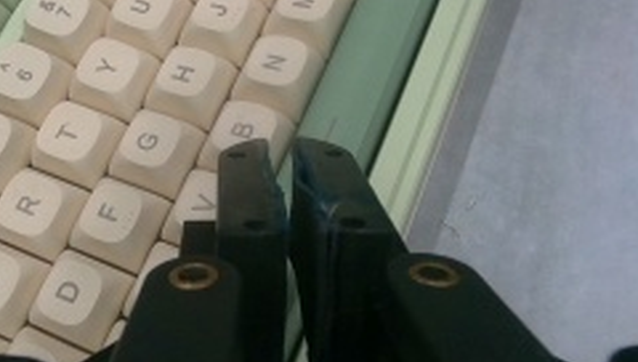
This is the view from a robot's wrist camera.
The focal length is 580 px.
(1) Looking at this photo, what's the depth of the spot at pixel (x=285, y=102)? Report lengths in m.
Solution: 0.133 m
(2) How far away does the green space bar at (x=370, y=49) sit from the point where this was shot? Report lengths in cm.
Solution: 13.7 cm
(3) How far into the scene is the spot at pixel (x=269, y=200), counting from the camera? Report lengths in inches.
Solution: 3.5 in
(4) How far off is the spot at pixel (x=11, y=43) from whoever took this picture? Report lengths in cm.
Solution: 13.4 cm
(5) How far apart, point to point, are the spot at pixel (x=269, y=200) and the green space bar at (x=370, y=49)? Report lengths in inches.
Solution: 2.4 in
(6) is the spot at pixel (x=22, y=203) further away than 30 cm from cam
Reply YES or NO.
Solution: NO
